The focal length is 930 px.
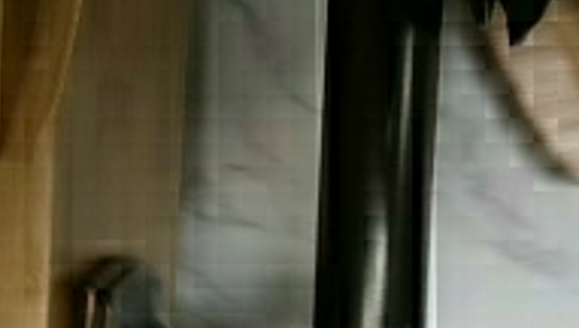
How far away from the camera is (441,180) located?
10.28 inches

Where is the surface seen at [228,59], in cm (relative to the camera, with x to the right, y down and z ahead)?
(-1.8, -3.0, 27.2)

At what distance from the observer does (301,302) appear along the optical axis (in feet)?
0.882

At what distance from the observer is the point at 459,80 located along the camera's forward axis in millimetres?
261

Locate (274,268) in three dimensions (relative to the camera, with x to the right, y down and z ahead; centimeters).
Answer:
(-0.4, 3.0, 27.0)

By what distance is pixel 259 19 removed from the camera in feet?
0.891

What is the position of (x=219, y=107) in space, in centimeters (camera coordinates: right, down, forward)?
(-2.0, -1.6, 27.2)

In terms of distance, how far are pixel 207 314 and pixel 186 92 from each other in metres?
0.065

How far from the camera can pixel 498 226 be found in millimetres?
257

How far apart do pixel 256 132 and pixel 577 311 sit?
10.3 cm

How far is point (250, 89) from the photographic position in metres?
0.271

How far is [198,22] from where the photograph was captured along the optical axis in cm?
27.3

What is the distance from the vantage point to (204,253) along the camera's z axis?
10.70 inches

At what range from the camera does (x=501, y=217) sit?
0.257 meters
